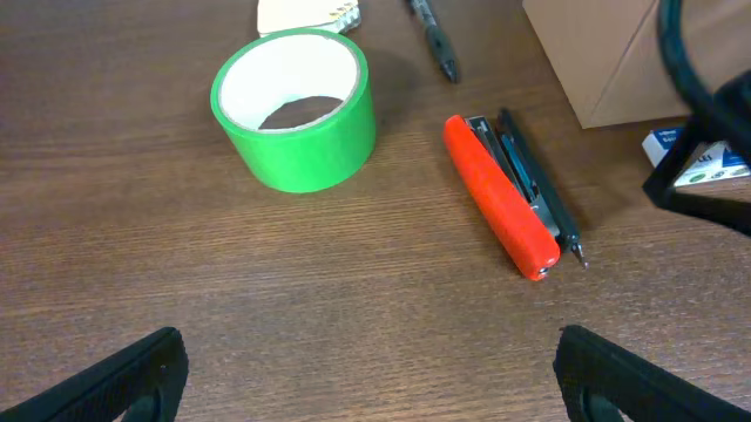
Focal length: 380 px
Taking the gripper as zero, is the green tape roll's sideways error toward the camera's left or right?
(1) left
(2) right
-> 1
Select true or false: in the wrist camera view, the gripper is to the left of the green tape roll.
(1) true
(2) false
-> 2
